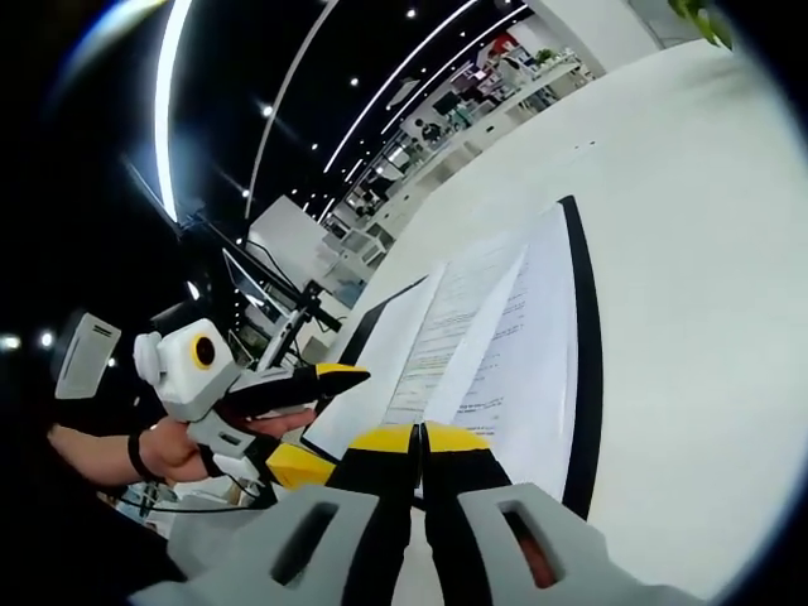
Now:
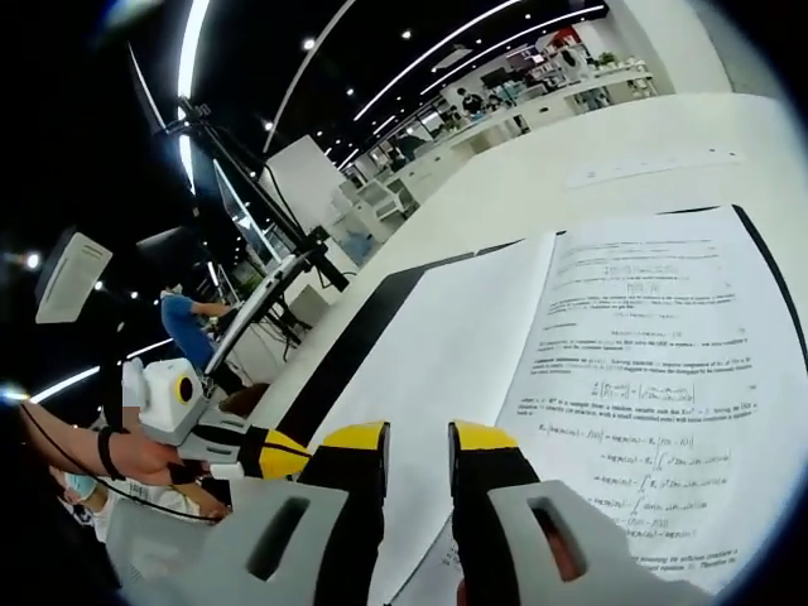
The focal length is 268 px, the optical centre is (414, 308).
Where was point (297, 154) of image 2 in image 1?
[277, 214]
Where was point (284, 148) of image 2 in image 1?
[264, 211]
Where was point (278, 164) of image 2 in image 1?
[261, 228]
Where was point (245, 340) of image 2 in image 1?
hidden
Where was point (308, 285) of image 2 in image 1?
[312, 336]
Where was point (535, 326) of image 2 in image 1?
[426, 320]
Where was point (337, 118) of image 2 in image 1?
[309, 172]
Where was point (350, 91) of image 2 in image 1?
[314, 145]
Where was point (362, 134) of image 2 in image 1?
[335, 184]
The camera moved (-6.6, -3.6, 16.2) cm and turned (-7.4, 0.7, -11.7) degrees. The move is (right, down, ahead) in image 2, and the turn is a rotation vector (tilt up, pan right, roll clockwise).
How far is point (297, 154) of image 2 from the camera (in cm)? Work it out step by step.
Same point in image 1: (277, 214)
Lens distortion: too large to triangulate
Depth by eye ≈ 382.6 cm
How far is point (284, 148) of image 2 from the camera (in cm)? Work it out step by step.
Same point in image 1: (264, 211)
Lens distortion: too large to triangulate
Depth by eye ≈ 373.1 cm
